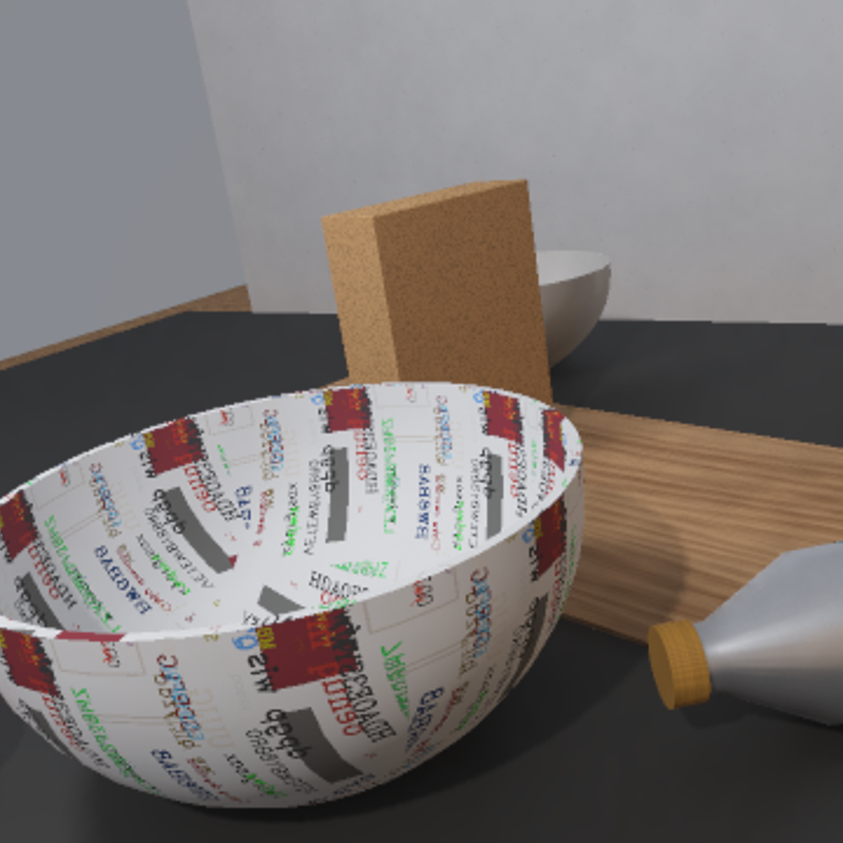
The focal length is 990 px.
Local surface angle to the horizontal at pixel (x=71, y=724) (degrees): 77 deg
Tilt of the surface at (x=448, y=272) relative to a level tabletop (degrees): 90 deg
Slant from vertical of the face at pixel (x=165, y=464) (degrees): 5 deg
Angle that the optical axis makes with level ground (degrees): 18 deg
